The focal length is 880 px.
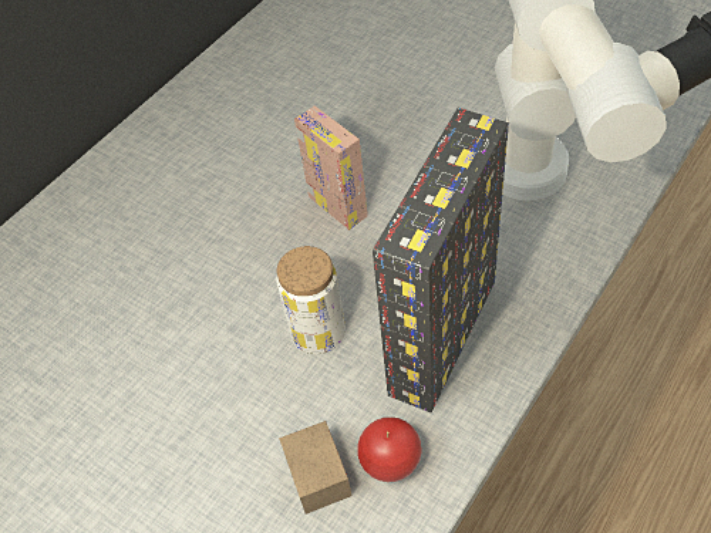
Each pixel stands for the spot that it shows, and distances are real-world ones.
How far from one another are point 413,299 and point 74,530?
18.84 inches

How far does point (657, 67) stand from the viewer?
972mm

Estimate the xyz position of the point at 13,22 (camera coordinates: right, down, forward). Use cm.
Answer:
(-43.5, -31.4, 117.9)

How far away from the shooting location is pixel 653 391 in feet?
6.683

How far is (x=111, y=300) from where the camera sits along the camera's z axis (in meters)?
1.204

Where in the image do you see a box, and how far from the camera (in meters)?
[316, 466], 0.982 meters

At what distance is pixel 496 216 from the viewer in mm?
1037

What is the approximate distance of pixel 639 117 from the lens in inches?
36.99

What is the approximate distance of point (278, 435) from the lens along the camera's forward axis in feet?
3.497

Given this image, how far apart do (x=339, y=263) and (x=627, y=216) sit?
16.33 inches

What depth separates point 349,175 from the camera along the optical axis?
1.162 metres

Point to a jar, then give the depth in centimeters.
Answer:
(310, 299), 102.4 centimeters

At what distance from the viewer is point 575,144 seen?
4.293 feet

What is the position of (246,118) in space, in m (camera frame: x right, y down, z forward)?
(-0.166, -0.230, 1.390)
